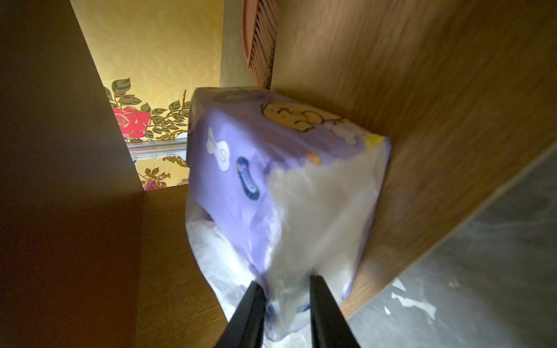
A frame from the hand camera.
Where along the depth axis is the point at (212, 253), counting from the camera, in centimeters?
11.7 cm.
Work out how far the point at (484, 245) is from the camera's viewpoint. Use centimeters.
7.0 cm.
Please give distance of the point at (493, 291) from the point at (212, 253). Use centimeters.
12.8 cm.
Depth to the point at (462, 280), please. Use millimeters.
78 mm.
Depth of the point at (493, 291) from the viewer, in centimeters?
7.0 cm.
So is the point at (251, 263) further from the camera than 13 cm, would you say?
No.
